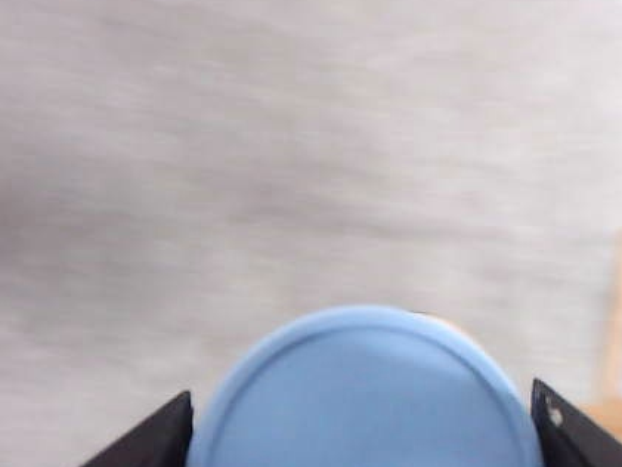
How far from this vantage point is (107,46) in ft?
1.17

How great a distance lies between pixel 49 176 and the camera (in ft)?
1.06

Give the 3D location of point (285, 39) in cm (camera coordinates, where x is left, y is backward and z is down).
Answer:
(1.5, -43.0, -12.3)

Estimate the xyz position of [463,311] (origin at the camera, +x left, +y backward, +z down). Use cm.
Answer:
(-10.8, -47.0, 5.5)

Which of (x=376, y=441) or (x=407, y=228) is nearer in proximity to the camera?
(x=376, y=441)

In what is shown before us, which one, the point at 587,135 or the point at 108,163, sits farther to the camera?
the point at 587,135

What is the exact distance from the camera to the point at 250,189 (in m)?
0.39

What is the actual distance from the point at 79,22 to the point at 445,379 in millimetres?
312

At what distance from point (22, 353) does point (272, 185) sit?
16.2 cm

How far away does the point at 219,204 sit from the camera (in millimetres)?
374

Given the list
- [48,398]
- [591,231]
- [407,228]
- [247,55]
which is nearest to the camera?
[48,398]

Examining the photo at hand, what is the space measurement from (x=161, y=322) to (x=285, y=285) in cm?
7.8

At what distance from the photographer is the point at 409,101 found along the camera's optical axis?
19.13 inches

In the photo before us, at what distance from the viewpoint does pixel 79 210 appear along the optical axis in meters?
0.33

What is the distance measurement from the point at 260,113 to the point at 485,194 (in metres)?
0.20

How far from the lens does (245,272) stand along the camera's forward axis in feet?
1.23

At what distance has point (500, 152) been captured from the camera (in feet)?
1.76

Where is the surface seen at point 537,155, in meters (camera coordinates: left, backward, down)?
(-0.194, -0.565, -0.067)

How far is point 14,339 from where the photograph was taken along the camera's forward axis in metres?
0.30

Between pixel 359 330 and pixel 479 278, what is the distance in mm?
401

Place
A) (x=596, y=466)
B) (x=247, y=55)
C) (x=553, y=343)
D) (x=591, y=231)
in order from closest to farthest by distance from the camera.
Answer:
(x=596, y=466)
(x=247, y=55)
(x=553, y=343)
(x=591, y=231)

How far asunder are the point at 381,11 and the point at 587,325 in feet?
1.01

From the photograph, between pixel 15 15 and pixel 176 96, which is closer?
pixel 15 15
